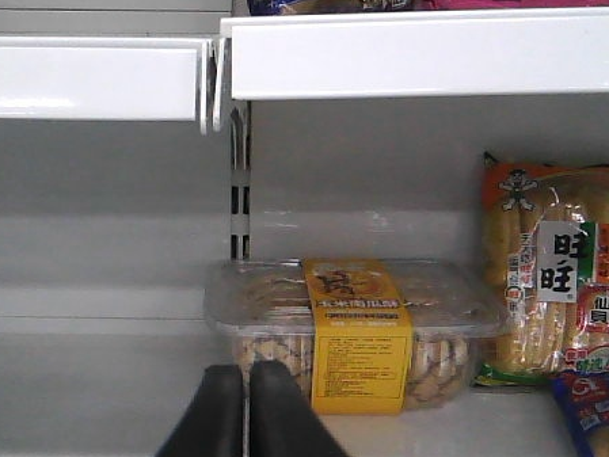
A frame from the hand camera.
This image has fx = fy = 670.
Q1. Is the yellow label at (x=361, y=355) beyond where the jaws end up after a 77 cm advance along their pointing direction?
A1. No

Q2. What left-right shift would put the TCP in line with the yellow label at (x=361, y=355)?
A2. Right: 9.3 cm

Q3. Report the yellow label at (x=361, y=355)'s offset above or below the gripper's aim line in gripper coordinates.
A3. Down: 19.4 cm

